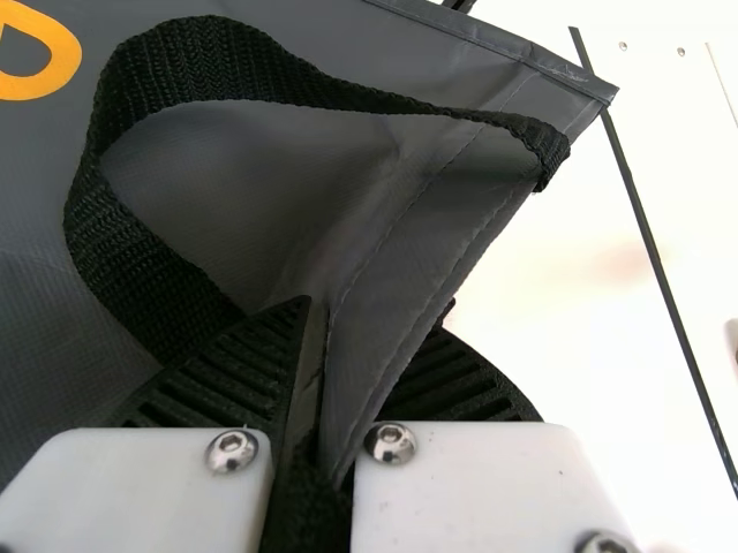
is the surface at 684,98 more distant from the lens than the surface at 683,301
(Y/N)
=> Y
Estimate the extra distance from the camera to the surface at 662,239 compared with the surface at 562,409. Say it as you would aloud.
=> five inches
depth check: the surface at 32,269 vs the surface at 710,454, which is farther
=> the surface at 710,454
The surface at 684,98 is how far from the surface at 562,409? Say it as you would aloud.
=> nineteen inches
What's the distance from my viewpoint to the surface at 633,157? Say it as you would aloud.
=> twenty-one inches
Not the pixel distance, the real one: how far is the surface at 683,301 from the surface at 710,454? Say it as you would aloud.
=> six inches
